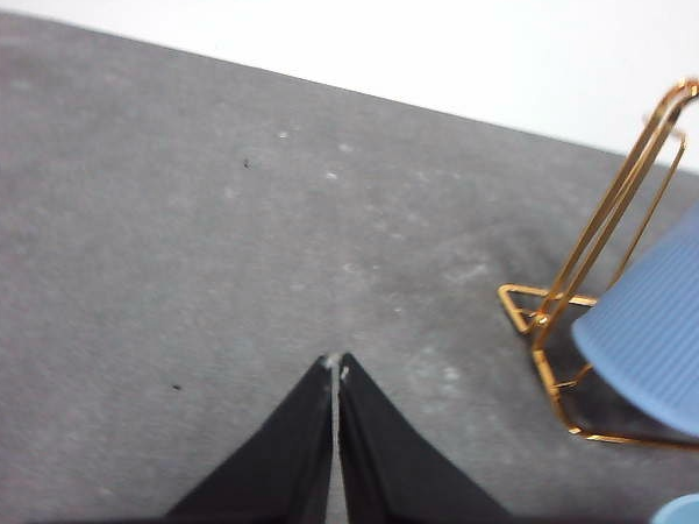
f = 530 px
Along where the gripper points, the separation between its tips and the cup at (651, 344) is 11.1 centimeters.
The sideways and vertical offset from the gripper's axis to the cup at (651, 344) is 14.7 centimeters to the right and 5.9 centimeters down.
